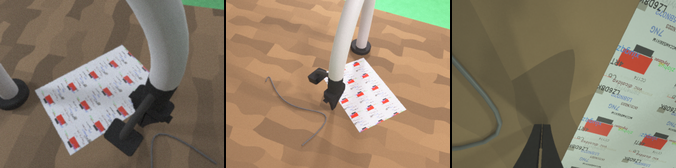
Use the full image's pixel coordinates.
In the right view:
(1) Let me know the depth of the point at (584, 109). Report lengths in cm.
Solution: 12.8 cm.
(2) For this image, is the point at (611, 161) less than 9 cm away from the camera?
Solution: No.
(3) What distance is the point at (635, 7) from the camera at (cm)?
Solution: 10.9 cm.
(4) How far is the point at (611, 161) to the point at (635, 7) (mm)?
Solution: 155 mm.
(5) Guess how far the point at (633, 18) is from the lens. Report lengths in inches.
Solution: 4.4 in.
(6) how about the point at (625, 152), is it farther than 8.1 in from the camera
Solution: No.
